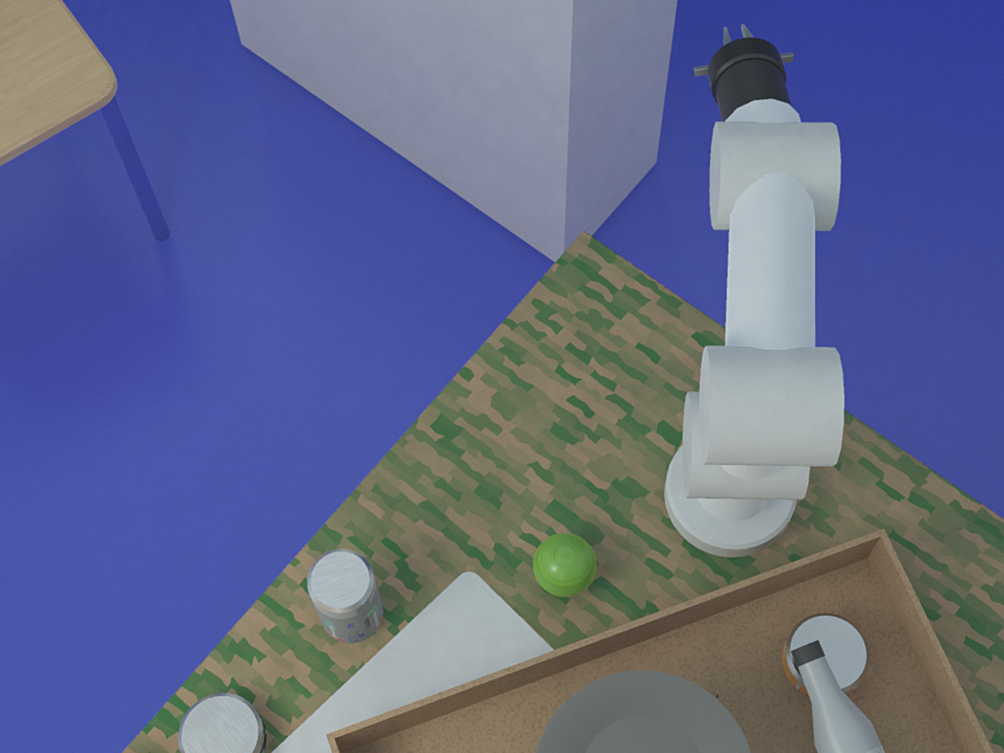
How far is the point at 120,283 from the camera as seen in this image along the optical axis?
288.9 cm

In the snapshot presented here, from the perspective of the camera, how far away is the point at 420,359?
9.259ft

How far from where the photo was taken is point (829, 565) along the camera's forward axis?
1.76m

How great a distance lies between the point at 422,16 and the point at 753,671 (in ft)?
3.94

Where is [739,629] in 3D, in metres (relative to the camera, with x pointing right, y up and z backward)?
(0.247, -0.264, -1.762)

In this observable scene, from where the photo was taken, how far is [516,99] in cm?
252.0

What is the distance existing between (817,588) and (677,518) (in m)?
0.16

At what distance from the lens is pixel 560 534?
1.76 m

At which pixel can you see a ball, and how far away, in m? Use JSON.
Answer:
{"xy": [565, 565], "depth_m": 1.731}

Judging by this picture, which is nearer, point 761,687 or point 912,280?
point 761,687

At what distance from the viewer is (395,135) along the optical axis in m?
2.93

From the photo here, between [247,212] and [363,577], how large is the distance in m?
1.40

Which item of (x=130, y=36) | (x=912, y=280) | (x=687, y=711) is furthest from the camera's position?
(x=130, y=36)

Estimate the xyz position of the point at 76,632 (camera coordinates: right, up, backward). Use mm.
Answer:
(-665, -399, -2642)

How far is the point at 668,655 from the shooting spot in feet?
5.75

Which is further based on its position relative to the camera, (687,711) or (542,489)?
(542,489)

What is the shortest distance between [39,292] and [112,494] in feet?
1.31

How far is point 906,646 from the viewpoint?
1.75 m
